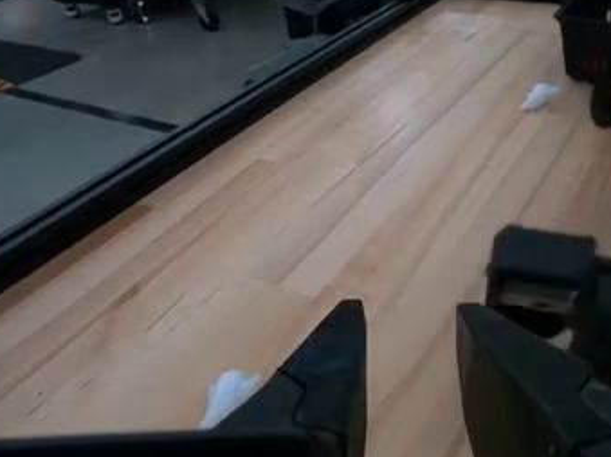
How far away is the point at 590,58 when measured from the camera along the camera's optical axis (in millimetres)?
429

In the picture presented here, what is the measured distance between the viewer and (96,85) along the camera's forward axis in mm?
2964

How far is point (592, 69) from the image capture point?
434 millimetres

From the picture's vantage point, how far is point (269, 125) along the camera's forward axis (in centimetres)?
45.7

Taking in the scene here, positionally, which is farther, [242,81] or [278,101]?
[242,81]

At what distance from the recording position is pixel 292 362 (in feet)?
0.26

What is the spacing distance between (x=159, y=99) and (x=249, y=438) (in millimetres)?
2829

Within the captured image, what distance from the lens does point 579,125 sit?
39.3 centimetres

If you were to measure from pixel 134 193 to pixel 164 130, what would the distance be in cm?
212.3

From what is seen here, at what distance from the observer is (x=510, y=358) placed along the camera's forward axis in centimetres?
8.0

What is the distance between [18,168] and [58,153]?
0.15 m

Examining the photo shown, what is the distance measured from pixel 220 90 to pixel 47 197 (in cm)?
94.7

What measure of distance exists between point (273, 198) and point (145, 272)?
0.09 metres

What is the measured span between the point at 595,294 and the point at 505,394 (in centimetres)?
10.9

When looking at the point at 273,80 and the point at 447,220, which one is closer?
the point at 447,220

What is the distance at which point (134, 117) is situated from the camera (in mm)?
2581

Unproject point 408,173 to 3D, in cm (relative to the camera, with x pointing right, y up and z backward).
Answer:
(6.6, 3.5, -37.0)

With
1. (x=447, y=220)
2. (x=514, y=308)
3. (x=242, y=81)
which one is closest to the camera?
(x=514, y=308)

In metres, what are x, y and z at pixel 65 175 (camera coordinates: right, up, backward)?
(-0.859, 0.193, -2.243)

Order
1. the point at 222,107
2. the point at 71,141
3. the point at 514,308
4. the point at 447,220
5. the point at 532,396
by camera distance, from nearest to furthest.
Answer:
1. the point at 532,396
2. the point at 514,308
3. the point at 447,220
4. the point at 222,107
5. the point at 71,141

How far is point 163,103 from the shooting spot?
2684mm

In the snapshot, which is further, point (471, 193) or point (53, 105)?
point (53, 105)

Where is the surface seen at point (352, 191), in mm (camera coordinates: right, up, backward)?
(30, 23, -363)
